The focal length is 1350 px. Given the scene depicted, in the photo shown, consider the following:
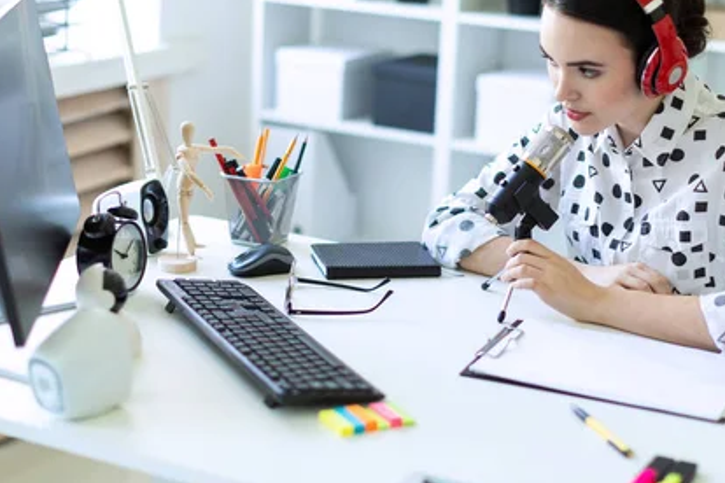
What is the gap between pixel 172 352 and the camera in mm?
1599

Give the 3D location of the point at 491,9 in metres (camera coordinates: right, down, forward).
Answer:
(0.32, -0.59, 3.39)

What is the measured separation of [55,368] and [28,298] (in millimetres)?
92

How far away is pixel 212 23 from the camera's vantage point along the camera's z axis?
11.4ft

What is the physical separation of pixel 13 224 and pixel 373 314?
52 centimetres

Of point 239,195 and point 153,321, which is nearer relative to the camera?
point 153,321

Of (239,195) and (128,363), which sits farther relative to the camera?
(239,195)

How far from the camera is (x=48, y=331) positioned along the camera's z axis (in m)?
1.53

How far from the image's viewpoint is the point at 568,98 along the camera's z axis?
183 cm

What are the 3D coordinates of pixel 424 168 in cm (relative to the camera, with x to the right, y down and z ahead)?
(17, -20, 374)

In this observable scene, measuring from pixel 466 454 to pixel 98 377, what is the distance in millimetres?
382

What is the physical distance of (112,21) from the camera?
3.23 m

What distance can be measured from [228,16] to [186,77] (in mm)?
246

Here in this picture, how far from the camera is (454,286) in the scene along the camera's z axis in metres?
1.90

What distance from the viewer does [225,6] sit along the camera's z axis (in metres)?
3.52

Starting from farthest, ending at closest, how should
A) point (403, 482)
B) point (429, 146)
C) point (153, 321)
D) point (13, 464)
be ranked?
point (429, 146)
point (13, 464)
point (153, 321)
point (403, 482)

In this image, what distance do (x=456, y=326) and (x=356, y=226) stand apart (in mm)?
2144

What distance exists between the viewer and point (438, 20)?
3.29 meters

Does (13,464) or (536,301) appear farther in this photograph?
(13,464)

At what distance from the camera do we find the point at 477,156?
3466mm

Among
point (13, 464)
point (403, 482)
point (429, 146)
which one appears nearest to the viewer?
point (403, 482)

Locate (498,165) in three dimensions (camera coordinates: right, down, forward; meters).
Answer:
(0.21, -0.12, 2.09)

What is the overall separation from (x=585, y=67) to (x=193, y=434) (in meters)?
0.77
